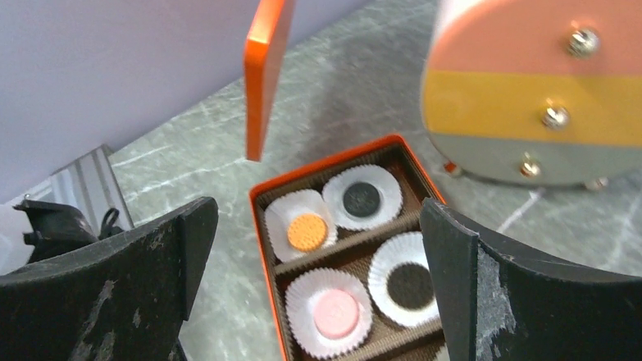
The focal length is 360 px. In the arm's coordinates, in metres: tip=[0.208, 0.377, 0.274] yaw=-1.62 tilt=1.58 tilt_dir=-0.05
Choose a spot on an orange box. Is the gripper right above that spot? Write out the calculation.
Orange box: pixel (393, 342)
Where the gripper would land: (375, 341)
Gap right in the picture ≈ 0.016 m
Gap up in the picture ≈ -0.001 m
Picture right, in the arm's axes = (cos(yaw), sin(yaw)) = (cos(-1.62), sin(-1.62)) = (-0.049, -0.999)
Picture up, in the arm's axes = (-sin(yaw), cos(yaw)) = (0.999, -0.049)
Move = gap right * picture right + gap up * picture up = 0.016 * (-0.049, -0.999) + (-0.001) * (0.999, -0.049) = (-0.002, -0.016) m
New position = tip + move = (0.208, 0.377) + (-0.002, -0.016) = (0.206, 0.361) m
Distance to move = sqrt((-0.002)^2 + (-0.016)^2) = 0.016 m
Lined up (within 0.02 m)? 0.016 < 0.02, so yes
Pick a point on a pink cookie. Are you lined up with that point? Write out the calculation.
Pink cookie: pixel (336, 312)
Where the gripper would land: (375, 341)
Gap right in the picture ≈ -0.040 m
Gap up in the picture ≈ 0.037 m
Picture right, in the arm's axes = (cos(yaw), sin(yaw)) = (cos(-1.62), sin(-1.62)) = (-0.049, -0.999)
Picture up, in the arm's axes = (-sin(yaw), cos(yaw)) = (0.999, -0.049)
Move = gap right * picture right + gap up * picture up = -0.040 * (-0.049, -0.999) + 0.037 * (0.999, -0.049) = (0.039, 0.038) m
New position = tip + move = (0.208, 0.377) + (0.039, 0.038) = (0.247, 0.415) m
Distance to move = sqrt(0.039^2 + 0.038^2) = 0.054 m
Lined up (within 0.02 m)? 0.054 >= 0.02, so no
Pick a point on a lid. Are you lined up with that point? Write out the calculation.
Lid: pixel (268, 33)
Where the gripper would land: (375, 341)
Gap right in the picture ≈ -0.044 m
Gap up in the picture ≈ 0.166 m
Picture right, in the arm's axes = (cos(yaw), sin(yaw)) = (cos(-1.62), sin(-1.62)) = (-0.049, -0.999)
Picture up, in the arm's axes = (-sin(yaw), cos(yaw)) = (0.999, -0.049)
Move = gap right * picture right + gap up * picture up = -0.044 * (-0.049, -0.999) + 0.166 * (0.999, -0.049) = (0.168, 0.036) m
New position = tip + move = (0.208, 0.377) + (0.168, 0.036) = (0.376, 0.413) m
Distance to move = sqrt(0.168^2 + 0.036^2) = 0.172 m
Lined up (within 0.02 m)? 0.172 >= 0.02, so no
